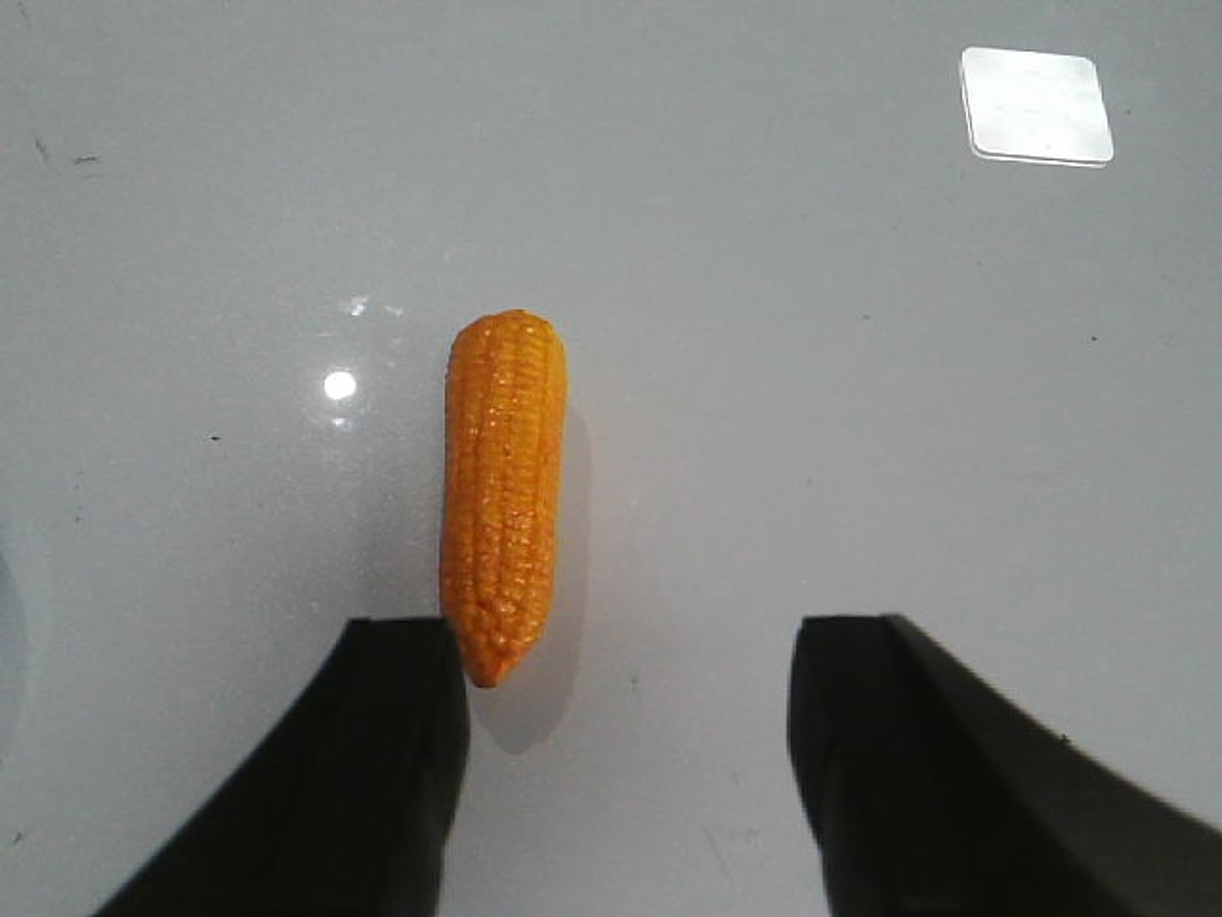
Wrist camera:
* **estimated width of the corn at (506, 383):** 4 cm
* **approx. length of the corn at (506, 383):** 13 cm
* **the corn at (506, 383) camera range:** 33 cm
